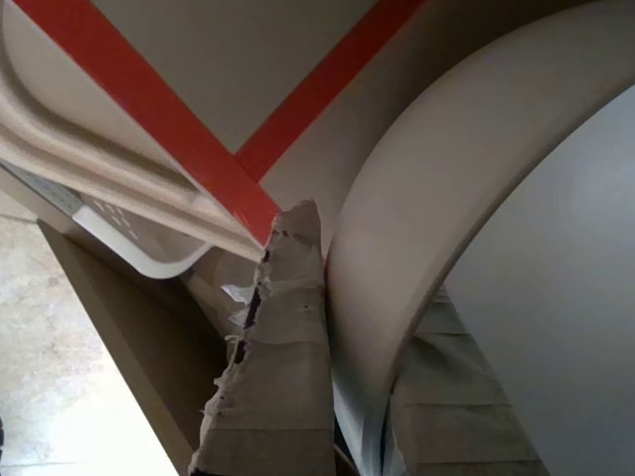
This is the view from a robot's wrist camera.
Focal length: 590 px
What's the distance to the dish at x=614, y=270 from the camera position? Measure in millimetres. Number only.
195

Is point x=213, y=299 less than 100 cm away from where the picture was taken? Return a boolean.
true

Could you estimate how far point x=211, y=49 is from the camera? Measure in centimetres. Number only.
11.0

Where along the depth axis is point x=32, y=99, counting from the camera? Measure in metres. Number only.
0.187

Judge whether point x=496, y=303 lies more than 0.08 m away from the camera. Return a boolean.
true

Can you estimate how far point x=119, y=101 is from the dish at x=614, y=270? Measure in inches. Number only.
6.5

